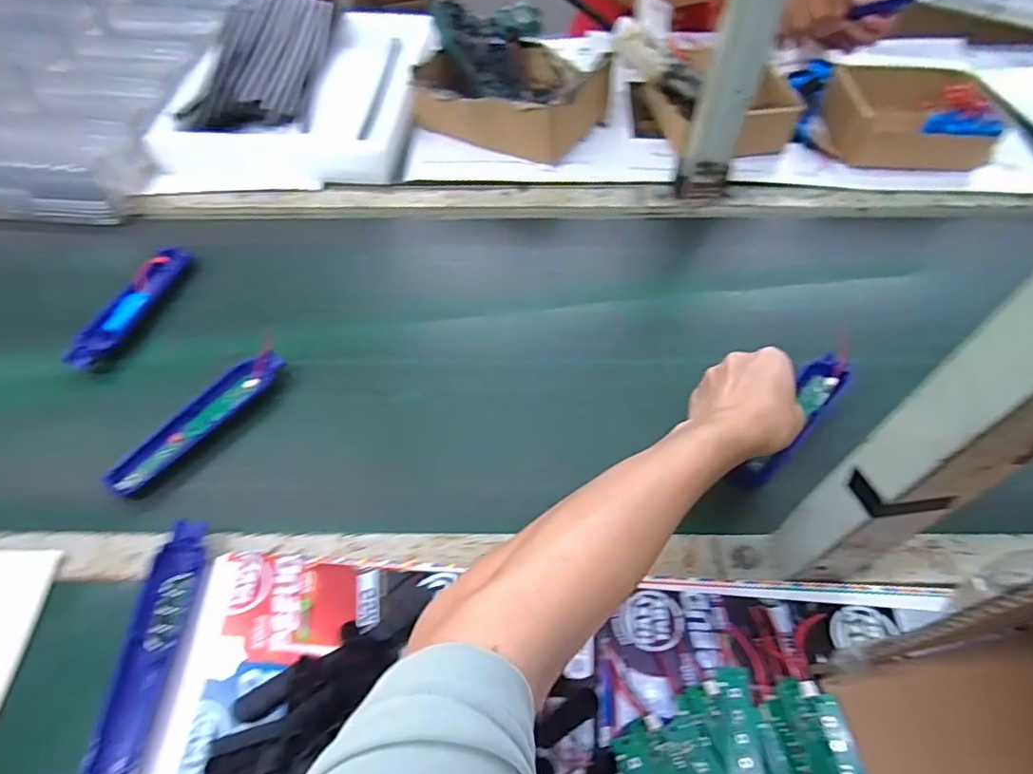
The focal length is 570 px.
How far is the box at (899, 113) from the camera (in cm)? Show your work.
Edge pixels: (820, 111), (1003, 121)
Real size ≈ 22.9 cm
Size in the image = √((1003 - 820)² + (121 - 111)²) = 183 px
Depth = focal length · real size / size in the image = 570 · 22.9 / 183 = 71.3 cm
